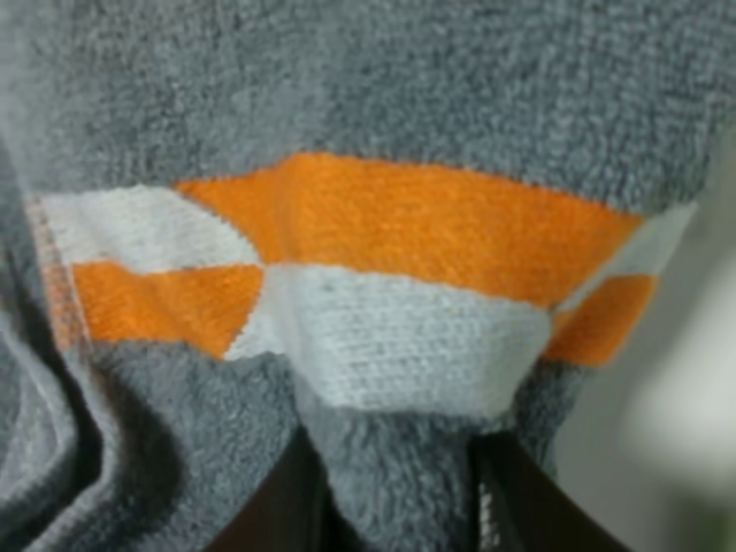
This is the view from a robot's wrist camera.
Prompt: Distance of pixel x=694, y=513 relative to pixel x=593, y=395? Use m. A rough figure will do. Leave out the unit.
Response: 0.04

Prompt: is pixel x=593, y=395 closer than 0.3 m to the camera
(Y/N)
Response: Y

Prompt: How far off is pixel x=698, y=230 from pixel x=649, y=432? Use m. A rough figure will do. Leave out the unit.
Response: 0.05

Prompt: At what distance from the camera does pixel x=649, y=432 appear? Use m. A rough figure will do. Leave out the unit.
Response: 0.16

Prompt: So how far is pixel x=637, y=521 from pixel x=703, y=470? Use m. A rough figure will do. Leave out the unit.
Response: 0.02

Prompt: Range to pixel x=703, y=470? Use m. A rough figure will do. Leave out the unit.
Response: 0.16

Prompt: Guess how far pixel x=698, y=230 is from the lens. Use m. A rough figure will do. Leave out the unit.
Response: 0.15

